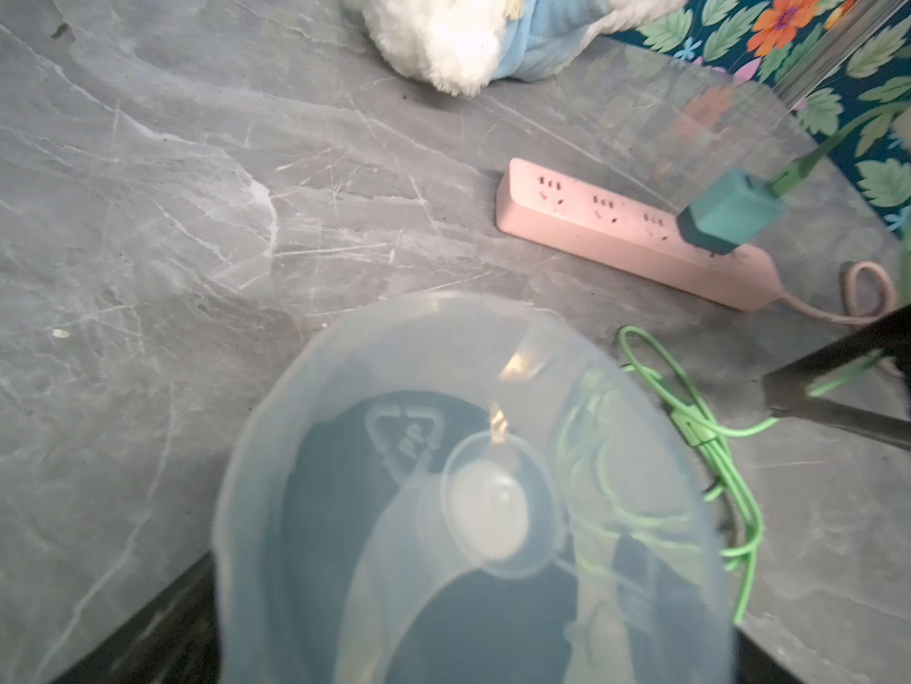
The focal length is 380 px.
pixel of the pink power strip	(604, 237)
